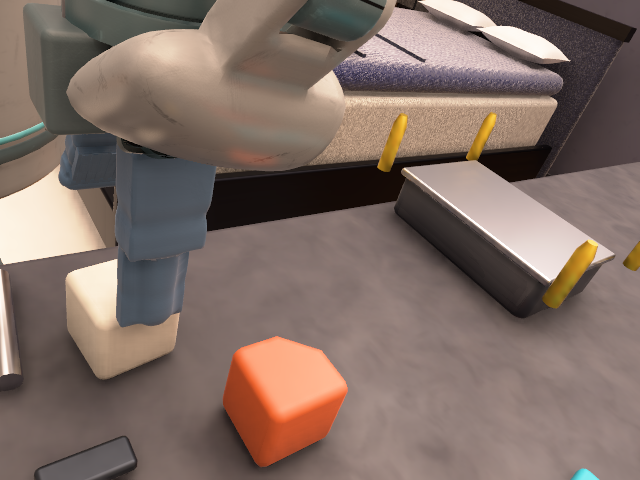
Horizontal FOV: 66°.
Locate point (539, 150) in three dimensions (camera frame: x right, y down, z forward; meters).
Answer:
(1.040, -0.424, 2.354)

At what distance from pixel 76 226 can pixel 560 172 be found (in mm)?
2380

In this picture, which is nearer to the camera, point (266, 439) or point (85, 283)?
point (266, 439)

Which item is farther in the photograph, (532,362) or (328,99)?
(532,362)

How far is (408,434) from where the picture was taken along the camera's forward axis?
31.3 cm

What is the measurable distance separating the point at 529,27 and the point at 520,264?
2.426 m

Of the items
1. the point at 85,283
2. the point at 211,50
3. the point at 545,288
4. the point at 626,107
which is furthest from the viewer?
the point at 626,107

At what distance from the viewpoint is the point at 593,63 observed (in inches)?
87.80

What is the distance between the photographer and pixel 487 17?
248.1 centimetres

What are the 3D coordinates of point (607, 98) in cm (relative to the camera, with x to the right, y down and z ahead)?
(141.4, -69.6, 244.5)

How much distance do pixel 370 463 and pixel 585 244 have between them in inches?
8.66

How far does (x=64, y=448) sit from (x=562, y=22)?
2653mm

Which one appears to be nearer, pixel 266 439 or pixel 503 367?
pixel 266 439

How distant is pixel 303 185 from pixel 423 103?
0.536 metres

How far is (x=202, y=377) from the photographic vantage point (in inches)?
12.11

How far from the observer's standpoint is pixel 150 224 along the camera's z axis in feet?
0.691

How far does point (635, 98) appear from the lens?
235.0cm

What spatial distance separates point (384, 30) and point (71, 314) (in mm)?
1962

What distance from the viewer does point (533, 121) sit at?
2236mm

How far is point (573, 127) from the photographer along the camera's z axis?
7.763 feet

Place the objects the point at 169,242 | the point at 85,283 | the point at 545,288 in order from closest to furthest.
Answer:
the point at 169,242 < the point at 85,283 < the point at 545,288

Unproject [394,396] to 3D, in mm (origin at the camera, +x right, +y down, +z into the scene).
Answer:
(50, 106, 335)

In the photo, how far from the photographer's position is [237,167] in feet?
0.524
